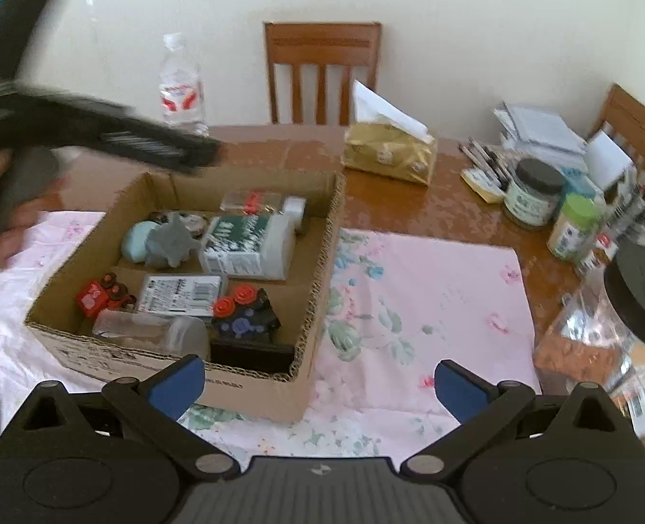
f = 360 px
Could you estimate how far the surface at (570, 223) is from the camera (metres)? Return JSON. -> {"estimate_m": 0.359}
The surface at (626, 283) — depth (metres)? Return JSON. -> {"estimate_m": 0.176}
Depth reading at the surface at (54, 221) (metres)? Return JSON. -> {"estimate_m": 0.450}
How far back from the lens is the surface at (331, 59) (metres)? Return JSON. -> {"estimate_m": 1.060}
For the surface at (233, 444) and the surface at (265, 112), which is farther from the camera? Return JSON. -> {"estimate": "surface at (265, 112)"}
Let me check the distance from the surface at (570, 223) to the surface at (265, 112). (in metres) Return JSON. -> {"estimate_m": 1.176}
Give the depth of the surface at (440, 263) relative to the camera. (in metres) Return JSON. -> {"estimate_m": 0.384}
